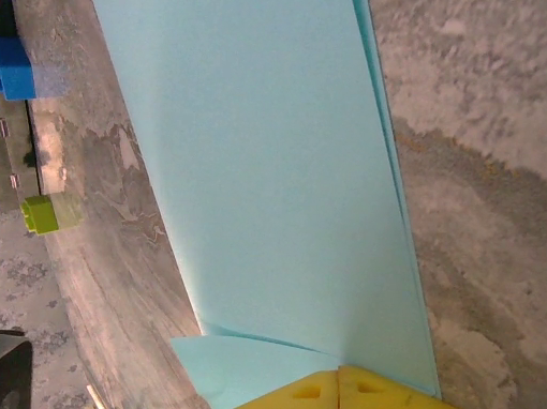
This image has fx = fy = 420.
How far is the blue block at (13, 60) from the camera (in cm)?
29.8
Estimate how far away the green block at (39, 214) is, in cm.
44.3
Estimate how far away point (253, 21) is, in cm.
8.3
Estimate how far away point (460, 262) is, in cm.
6.3
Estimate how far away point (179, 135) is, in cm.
12.5
